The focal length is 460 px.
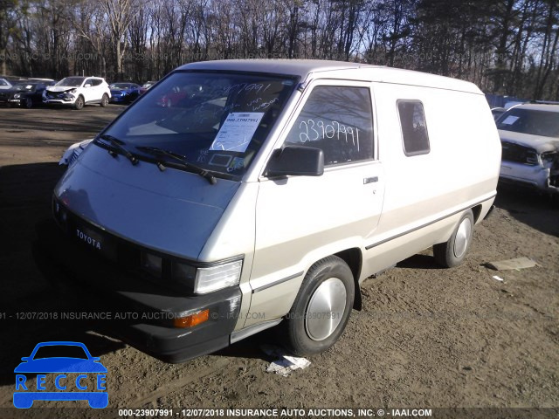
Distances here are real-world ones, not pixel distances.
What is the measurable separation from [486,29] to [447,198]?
34378 mm

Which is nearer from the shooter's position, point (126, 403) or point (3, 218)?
point (126, 403)

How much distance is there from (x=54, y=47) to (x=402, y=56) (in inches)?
1736

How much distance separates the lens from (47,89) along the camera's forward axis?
76.7 feet

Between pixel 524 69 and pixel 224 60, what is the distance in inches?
1504

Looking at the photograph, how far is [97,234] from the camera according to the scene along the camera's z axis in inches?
113

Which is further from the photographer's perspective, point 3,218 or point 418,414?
point 3,218

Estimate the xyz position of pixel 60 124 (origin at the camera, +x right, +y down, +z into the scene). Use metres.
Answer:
(-8.01, -3.12, 16.84)

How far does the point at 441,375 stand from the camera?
3.39m

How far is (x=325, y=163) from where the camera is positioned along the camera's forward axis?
319cm

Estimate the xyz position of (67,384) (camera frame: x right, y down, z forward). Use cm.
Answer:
(-138, 114, 299)

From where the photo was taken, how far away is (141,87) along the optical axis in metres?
35.8

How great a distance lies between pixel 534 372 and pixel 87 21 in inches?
2266

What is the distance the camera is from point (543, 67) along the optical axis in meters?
35.4

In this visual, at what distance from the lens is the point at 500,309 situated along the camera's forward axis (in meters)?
4.53

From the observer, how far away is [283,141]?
9.67 feet

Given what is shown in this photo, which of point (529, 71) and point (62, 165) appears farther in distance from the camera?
point (529, 71)

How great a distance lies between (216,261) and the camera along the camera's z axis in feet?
8.21

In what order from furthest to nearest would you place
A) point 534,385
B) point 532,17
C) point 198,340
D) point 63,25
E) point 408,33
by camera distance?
point 63,25 → point 408,33 → point 532,17 → point 534,385 → point 198,340

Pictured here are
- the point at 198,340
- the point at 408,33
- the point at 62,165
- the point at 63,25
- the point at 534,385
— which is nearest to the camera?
the point at 198,340

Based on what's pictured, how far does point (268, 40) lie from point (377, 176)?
48.7 meters

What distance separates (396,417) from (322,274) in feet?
3.36

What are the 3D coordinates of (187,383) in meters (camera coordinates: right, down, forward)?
(-0.62, 1.17, 3.08)
